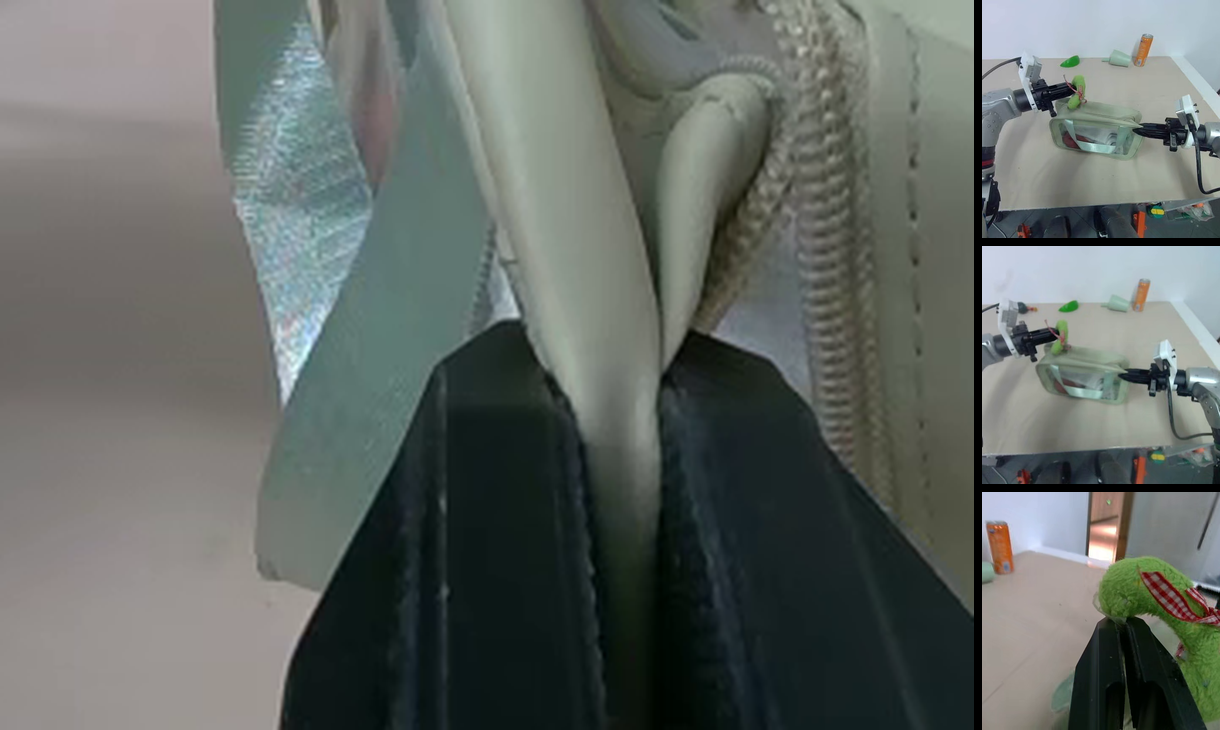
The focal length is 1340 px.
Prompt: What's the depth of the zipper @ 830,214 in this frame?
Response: 8.9 cm

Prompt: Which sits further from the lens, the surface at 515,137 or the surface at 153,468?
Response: The surface at 153,468

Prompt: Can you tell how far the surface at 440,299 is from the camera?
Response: 10.2 cm

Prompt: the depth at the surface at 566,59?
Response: 8.7 cm

